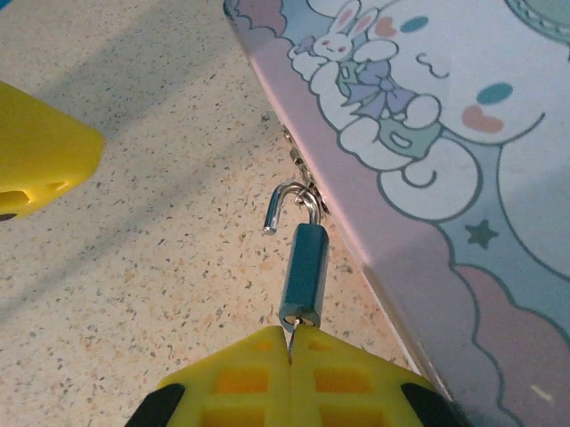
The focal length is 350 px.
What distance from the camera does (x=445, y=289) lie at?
0.07 meters

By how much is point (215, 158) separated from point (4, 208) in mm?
110

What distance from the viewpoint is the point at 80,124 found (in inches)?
4.37

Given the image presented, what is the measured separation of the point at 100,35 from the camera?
323mm

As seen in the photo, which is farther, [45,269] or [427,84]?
[45,269]

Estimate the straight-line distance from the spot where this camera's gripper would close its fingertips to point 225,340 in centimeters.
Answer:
6.7

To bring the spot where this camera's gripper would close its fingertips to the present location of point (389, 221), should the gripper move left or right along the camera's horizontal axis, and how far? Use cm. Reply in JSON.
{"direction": "right", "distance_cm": 2.1}

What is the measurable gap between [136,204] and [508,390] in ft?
0.65

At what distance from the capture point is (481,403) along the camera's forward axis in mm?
56

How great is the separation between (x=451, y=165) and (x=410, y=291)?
0.03 meters

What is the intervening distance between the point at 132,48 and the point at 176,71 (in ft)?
0.23

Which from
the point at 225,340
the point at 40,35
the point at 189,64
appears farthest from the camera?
the point at 40,35

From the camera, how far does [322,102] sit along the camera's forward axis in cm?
9.7

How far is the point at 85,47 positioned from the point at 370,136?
1.117 ft

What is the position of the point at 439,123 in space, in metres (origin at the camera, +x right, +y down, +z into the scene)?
(0.036, -0.022, 0.082)

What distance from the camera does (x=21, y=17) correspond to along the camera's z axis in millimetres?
402

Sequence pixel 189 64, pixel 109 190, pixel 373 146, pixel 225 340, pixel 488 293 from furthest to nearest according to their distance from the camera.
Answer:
pixel 189 64, pixel 109 190, pixel 225 340, pixel 373 146, pixel 488 293

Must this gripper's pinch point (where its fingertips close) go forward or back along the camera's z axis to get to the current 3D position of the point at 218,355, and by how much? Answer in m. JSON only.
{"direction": "back", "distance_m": 0.017}

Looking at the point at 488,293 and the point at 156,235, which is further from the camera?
the point at 156,235

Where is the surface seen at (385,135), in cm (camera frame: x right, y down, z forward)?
(2.4, -2.0, 8.5)

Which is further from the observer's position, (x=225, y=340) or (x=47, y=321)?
(x=47, y=321)

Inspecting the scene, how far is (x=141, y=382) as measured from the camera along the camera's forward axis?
15.2 centimetres

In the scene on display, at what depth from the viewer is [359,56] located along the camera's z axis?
10.1 centimetres

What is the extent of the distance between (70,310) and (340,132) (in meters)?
0.17

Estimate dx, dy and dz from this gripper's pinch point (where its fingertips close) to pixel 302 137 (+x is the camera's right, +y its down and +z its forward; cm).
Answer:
(0.3, -5.6, 0.1)

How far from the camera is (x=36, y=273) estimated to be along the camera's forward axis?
20.2 cm

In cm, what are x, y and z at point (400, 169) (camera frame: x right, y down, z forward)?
(2.6, -1.1, 8.0)
